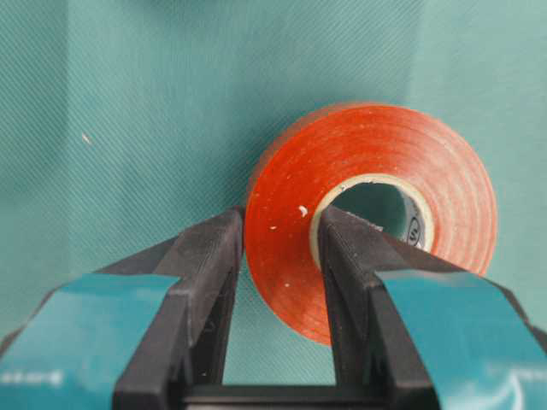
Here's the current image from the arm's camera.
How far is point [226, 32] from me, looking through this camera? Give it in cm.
about 16.2 cm
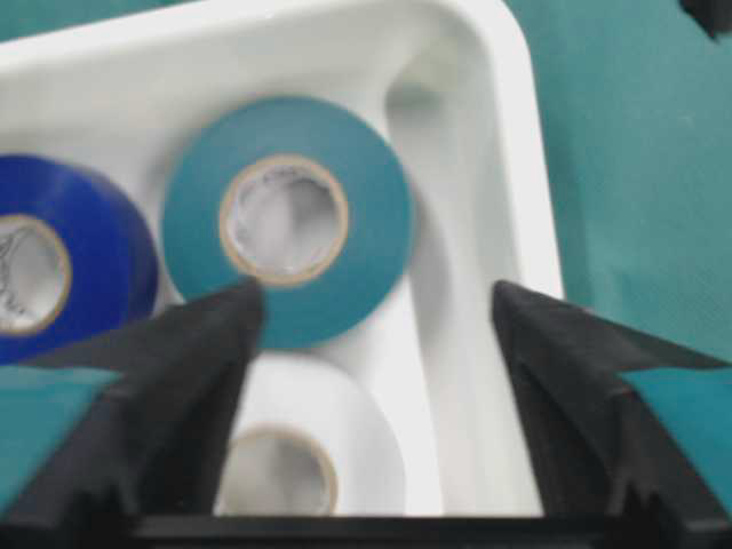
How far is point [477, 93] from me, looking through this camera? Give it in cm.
about 17.8 cm
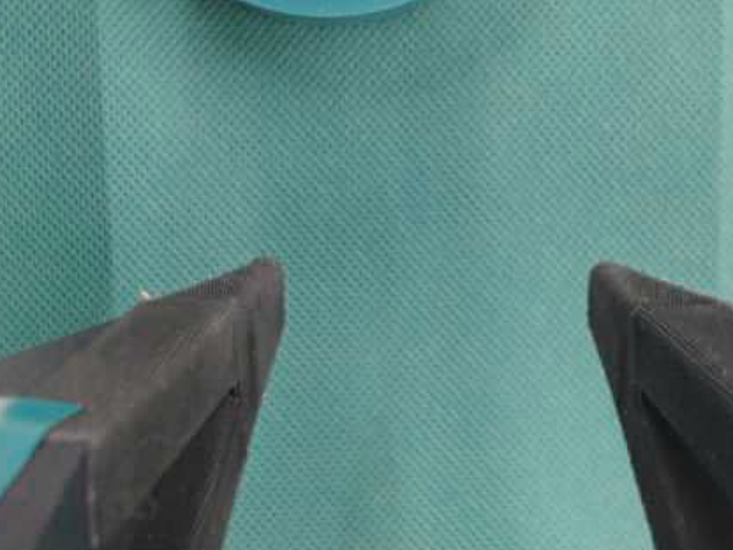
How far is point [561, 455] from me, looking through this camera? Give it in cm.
about 20.5 cm
